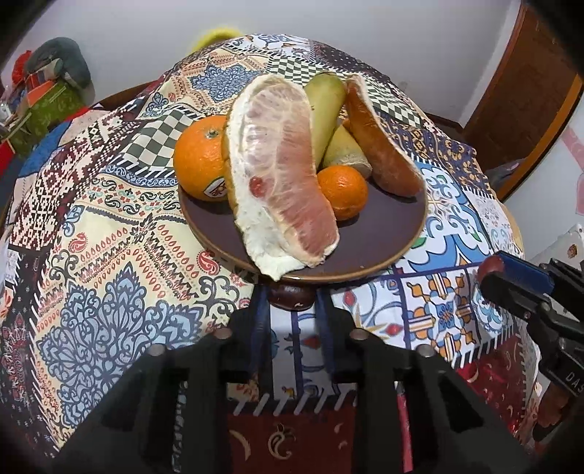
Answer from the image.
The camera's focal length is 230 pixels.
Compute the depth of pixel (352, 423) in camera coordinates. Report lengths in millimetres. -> 81
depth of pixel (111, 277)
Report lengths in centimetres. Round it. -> 11
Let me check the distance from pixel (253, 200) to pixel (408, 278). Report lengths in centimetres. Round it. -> 11
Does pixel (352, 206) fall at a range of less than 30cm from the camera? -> yes
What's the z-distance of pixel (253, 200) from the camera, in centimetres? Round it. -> 10
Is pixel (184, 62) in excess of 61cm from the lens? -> no
